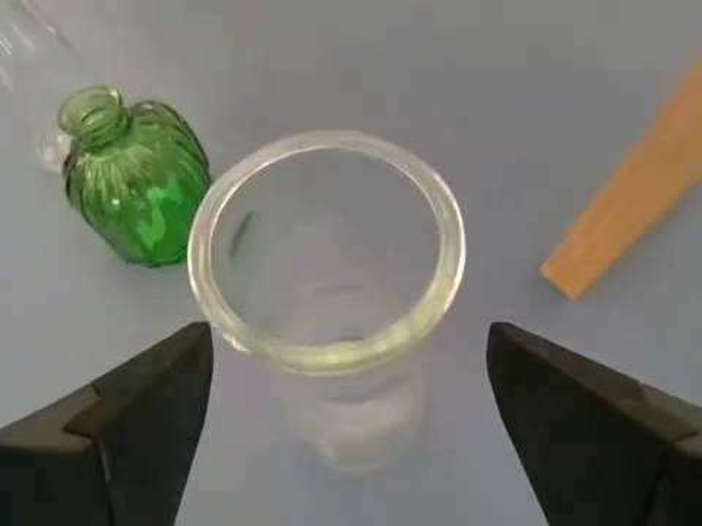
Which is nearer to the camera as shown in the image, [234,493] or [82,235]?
[234,493]

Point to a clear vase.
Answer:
[331,292]

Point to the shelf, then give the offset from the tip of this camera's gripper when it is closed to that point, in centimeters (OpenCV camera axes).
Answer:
[667, 161], offset (9.1, -4.8, 3.7)

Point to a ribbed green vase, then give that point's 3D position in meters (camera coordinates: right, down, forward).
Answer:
(133,158), at (-0.094, -0.045, 0.198)

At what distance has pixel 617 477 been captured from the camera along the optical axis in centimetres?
6.9

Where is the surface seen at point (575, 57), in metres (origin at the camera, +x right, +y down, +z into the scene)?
(0.131, -0.121, 0.288)

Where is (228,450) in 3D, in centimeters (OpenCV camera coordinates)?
(-5.2, 8.0, 20.0)

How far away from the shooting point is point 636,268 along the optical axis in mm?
228

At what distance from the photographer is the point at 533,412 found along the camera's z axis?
0.088m

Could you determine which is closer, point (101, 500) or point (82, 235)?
point (101, 500)

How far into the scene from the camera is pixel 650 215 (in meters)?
0.165

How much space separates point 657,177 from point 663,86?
161 millimetres

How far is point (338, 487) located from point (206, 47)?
279 millimetres

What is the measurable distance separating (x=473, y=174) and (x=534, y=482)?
7.47 inches

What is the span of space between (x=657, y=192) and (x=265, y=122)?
20.1cm

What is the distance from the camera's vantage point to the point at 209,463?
0.264 feet

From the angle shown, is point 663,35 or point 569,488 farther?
point 663,35

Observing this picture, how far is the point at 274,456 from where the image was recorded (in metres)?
0.198

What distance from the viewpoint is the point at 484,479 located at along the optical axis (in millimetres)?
192

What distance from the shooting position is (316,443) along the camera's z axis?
200 mm
